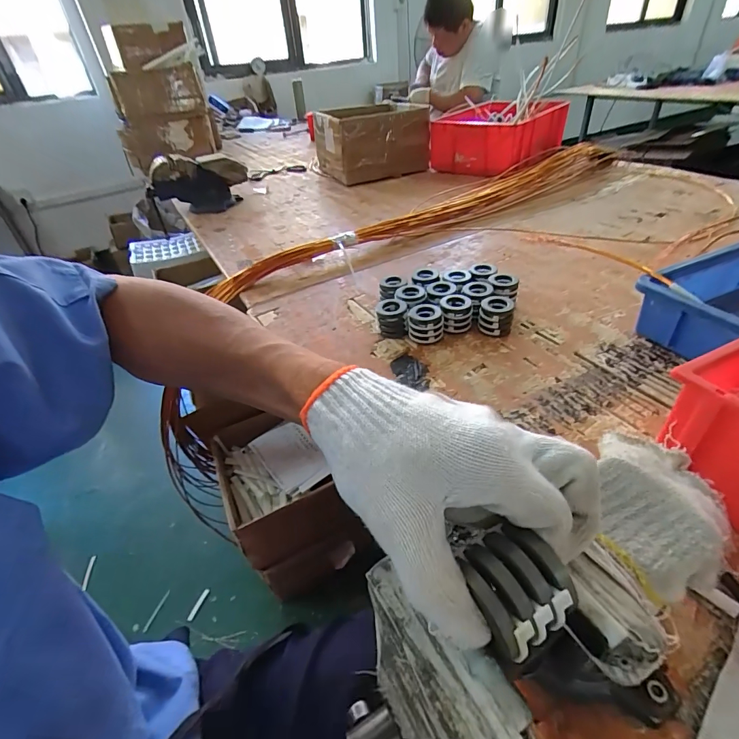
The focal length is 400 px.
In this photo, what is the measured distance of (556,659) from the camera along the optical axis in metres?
0.251

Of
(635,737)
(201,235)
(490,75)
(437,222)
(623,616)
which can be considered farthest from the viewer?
(490,75)

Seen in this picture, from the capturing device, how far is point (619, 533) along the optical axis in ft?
0.774

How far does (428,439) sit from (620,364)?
45.6cm

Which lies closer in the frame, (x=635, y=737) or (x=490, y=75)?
(x=635, y=737)

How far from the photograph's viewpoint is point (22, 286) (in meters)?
0.253

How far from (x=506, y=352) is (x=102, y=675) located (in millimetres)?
531

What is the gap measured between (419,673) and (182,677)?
304 millimetres

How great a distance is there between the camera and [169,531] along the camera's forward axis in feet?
4.352

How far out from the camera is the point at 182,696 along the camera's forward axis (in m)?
0.364

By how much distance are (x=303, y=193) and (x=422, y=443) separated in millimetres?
1353

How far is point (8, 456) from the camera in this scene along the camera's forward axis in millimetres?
265

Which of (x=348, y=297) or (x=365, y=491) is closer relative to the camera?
(x=365, y=491)

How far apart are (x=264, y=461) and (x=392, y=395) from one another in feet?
3.135

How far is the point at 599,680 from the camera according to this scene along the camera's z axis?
25.9cm

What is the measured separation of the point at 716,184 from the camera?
1.053 m

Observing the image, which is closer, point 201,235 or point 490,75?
point 201,235

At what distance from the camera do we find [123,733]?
27.1 centimetres

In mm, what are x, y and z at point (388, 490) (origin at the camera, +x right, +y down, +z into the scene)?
(9, 57, 189)

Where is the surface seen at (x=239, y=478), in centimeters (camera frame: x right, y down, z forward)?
(-33.7, 28.3, 104.3)

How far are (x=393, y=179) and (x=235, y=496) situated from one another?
3.734ft

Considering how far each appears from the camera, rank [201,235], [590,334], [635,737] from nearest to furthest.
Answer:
[635,737] → [590,334] → [201,235]

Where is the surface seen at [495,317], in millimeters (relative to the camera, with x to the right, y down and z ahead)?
(179, -74, 573)
